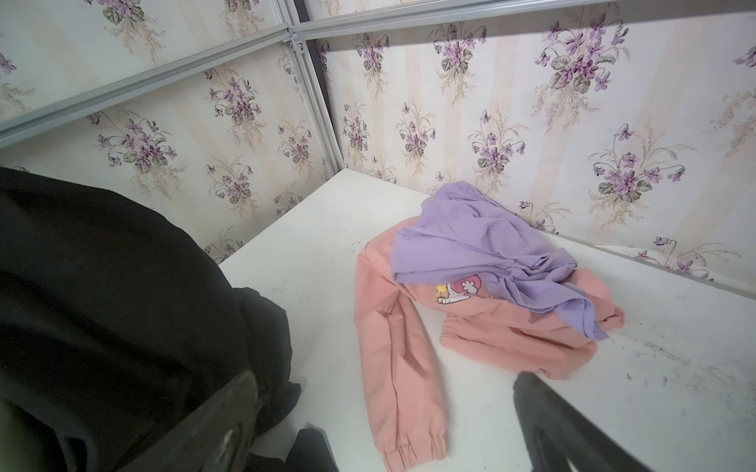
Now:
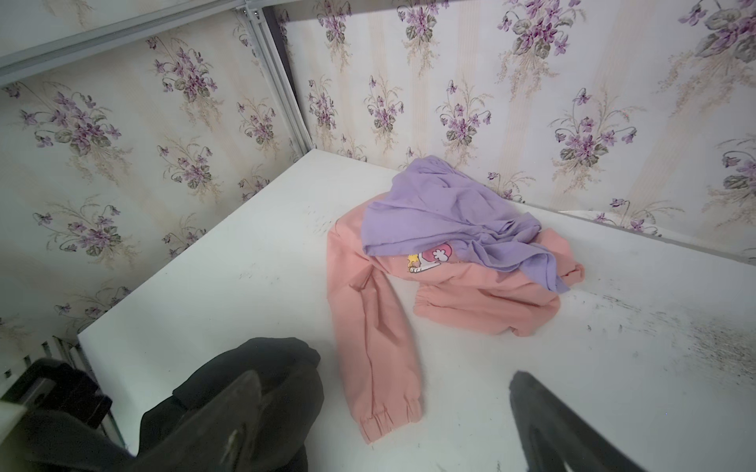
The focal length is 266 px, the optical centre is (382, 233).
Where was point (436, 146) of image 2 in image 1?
[467, 172]
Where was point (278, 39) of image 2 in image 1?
[319, 67]
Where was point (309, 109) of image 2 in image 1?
[343, 131]
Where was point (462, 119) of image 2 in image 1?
[494, 148]
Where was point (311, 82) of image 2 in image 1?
[346, 107]
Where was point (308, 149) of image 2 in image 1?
[340, 168]
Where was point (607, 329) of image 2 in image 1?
[650, 380]
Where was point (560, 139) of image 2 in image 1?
[599, 173]
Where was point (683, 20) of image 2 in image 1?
[739, 61]
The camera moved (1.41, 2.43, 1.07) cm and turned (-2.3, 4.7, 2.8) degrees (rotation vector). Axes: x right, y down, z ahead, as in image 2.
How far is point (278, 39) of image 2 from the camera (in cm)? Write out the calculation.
Match in image 1: (319, 67)
Lens distortion: small, but non-square pixels can throw off triangulation
Depth ≈ 75.1 cm
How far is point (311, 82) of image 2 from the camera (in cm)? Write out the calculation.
Match in image 1: (346, 107)
Lens distortion: small, but non-square pixels can throw off triangulation
Depth ≈ 78.4 cm
